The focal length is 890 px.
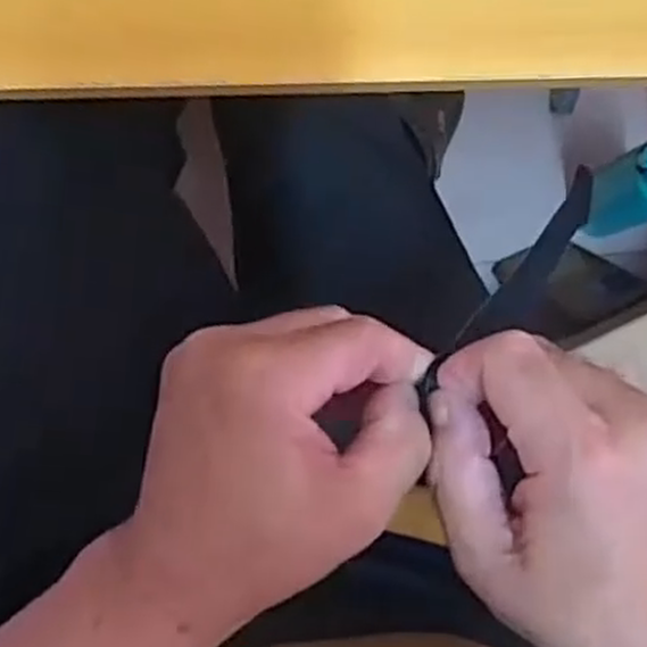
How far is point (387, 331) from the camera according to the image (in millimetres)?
309

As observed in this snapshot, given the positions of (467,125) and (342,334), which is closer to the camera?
(342,334)

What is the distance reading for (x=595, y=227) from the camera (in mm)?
883

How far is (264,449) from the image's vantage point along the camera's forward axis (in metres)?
0.28

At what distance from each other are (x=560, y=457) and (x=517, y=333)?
4.4 centimetres

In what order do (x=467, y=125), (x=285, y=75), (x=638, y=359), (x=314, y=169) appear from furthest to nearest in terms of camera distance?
(x=467, y=125) → (x=638, y=359) → (x=314, y=169) → (x=285, y=75)

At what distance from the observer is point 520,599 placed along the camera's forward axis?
288 millimetres

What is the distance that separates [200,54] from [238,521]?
0.599ft

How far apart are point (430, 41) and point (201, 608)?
234 mm

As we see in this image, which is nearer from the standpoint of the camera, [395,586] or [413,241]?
[395,586]

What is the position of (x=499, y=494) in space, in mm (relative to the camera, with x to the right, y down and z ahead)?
(60, 58, 302)

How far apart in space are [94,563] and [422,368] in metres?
0.13

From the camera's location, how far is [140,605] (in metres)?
0.29

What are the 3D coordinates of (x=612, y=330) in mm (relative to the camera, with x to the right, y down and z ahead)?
(212, 5, 644)

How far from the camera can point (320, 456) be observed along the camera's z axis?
29.2 centimetres

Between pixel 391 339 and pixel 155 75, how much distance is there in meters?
0.14

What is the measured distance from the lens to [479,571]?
11.56 inches

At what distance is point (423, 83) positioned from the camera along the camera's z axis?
36.7 centimetres

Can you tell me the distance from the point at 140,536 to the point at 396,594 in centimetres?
13.2

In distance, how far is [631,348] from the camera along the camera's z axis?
63.3 centimetres

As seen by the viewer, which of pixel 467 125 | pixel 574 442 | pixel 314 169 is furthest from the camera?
pixel 467 125

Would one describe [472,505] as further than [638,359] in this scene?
No

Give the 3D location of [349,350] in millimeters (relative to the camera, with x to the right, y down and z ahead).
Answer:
(9, 9, 294)
